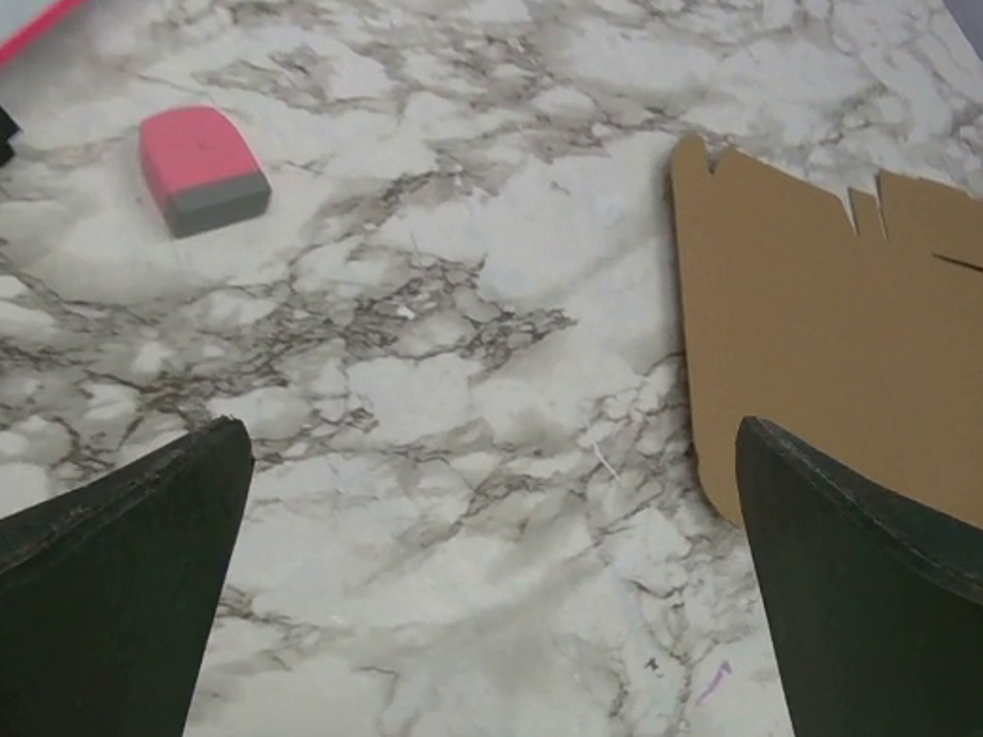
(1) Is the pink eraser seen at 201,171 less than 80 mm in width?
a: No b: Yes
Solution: b
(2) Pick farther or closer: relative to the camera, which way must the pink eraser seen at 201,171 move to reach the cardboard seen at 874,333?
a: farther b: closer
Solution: a
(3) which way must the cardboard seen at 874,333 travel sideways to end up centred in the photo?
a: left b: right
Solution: a
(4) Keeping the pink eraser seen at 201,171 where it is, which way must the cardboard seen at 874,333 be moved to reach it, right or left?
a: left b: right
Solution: a
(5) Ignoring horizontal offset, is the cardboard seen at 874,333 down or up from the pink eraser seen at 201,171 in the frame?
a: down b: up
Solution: a
